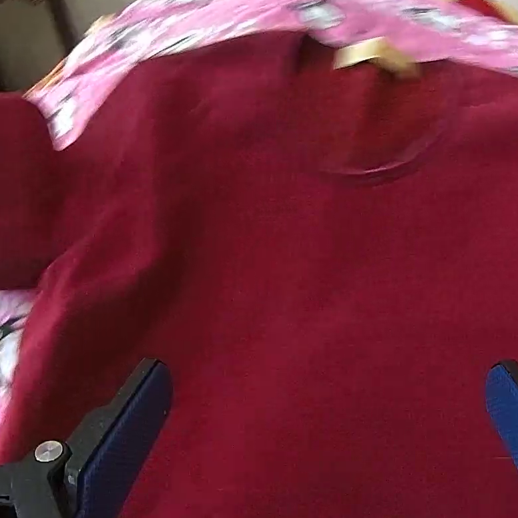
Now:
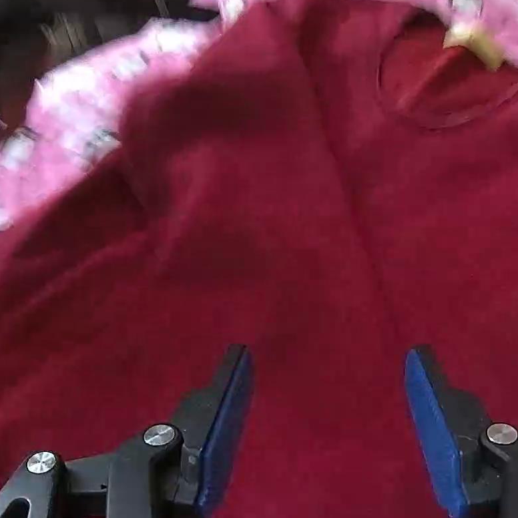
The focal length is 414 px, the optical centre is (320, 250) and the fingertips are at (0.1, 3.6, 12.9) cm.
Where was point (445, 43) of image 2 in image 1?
[336, 65]
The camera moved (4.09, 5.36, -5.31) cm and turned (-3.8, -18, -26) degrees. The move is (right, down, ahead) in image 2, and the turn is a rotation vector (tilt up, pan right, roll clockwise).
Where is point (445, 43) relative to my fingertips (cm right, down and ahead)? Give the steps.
Same point in image 1: (336, 65)
Lens distortion: noticeable, but triangulation still works here
Corrected for the turn = (336, 65) rotated by (3.8, 18, 26) degrees = (571, 72)
Shift in x = 571 - 445 = 126 px
Pixels from centre = 571 - 320 = 251 px
Depth = (focal length * move right - pixels from centre * move ahead) / shift = (414 * 4.09 - 251 * (-5.31)) / 126 = (1693.26 - (-1332.81)) / 126 = 3026.07 / 126 = 24.0 cm
Right of the camera: about 8.3 cm
Down from the camera: about -13.8 cm
Offset = (right, down, depth) - fingertips = (8.3, -13.8, 24.0) - (0.1, 3.6, 12.9) = (8.2, -17.4, 11.1) cm
Between the fingers? no
